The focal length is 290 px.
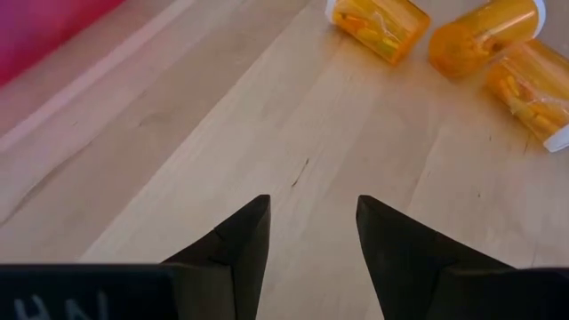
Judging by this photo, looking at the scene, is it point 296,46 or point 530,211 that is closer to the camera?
point 530,211

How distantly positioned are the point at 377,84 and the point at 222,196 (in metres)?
0.143

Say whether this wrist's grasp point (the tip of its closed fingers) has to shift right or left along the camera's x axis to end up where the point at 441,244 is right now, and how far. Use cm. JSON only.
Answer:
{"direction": "right", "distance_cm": 2.7}

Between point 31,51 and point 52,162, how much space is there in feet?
0.288

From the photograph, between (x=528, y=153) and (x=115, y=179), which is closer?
(x=115, y=179)

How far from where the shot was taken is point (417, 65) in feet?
0.773

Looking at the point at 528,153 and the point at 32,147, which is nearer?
the point at 32,147

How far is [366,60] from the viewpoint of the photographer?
0.233m

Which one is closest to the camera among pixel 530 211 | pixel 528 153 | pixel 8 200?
pixel 8 200

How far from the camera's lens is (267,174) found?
181 millimetres

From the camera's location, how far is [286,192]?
176 mm

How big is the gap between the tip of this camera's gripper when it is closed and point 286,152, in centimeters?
8.4

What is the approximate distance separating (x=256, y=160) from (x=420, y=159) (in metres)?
0.110

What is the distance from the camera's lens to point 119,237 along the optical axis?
0.157 m

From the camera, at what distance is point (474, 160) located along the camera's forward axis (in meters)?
0.198

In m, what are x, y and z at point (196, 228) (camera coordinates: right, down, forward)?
(-0.051, 0.036, 0.162)

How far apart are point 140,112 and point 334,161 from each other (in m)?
0.135

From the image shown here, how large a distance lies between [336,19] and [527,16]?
135 mm

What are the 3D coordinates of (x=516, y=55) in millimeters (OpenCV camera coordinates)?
(165, -78, 205)

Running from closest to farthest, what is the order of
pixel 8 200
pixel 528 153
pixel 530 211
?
pixel 8 200
pixel 530 211
pixel 528 153

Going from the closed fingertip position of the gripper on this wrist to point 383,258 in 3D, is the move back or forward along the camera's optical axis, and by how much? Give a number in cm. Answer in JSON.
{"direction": "back", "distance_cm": 2.6}

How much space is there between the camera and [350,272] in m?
0.158

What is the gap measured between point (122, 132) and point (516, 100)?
268 millimetres

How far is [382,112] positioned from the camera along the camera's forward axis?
21.0cm

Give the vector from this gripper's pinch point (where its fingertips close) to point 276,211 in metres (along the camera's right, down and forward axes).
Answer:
(-0.017, 0.009, 0.061)

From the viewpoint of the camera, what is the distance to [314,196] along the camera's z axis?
177 mm

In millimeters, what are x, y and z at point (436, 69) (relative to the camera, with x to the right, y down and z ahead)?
(122, -77, 233)
